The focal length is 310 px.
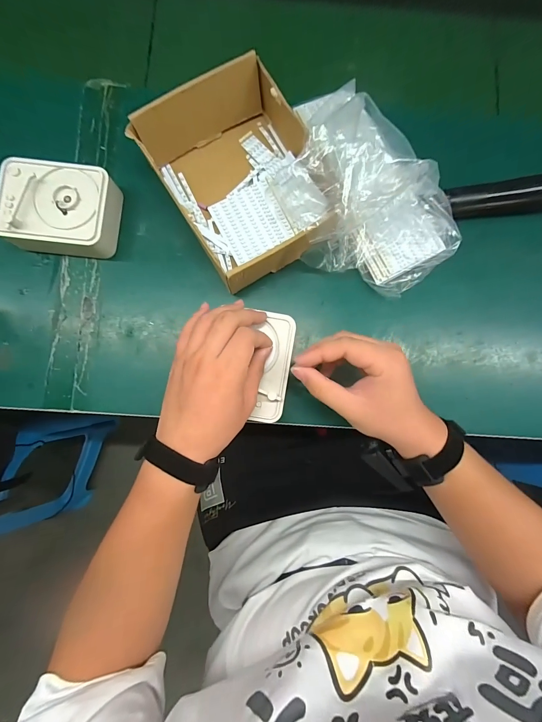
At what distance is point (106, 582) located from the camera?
285 mm

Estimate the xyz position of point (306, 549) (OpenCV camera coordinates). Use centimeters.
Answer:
(4.3, 22.8, 37.4)

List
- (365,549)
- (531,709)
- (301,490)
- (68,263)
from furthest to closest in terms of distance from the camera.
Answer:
(301,490) → (68,263) → (365,549) → (531,709)

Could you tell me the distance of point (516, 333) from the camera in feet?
1.335

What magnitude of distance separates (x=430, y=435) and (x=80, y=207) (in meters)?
0.461

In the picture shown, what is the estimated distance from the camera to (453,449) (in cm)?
31.1

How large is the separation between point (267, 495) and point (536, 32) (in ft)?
2.691

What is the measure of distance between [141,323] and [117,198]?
0.524ft

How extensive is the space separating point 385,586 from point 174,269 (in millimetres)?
439

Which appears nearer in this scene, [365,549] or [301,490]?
[365,549]

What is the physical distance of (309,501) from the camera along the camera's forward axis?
472 millimetres

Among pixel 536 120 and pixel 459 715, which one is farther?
pixel 536 120

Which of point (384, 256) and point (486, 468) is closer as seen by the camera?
point (486, 468)

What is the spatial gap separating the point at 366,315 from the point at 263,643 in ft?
1.281

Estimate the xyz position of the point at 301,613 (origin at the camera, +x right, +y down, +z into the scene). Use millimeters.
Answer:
(32, 262, 321)

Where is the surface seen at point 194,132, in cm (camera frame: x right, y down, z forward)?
(-9.7, -28.9, 39.2)

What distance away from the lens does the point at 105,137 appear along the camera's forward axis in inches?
16.25

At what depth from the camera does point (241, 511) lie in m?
0.478

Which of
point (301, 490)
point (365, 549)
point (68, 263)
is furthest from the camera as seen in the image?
point (301, 490)

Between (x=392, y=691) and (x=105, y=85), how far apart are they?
705 mm

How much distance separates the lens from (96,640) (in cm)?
27.5

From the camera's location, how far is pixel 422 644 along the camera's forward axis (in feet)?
0.763

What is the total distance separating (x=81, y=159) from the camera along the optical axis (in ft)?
1.336
